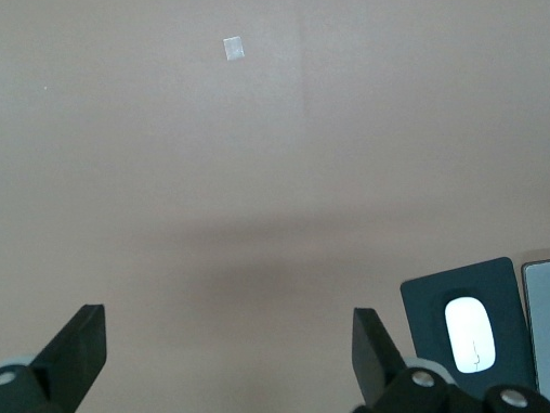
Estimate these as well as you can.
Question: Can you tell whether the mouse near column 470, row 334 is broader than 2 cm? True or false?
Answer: True.

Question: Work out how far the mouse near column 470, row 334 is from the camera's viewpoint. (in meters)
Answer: Depth: 0.587 m.

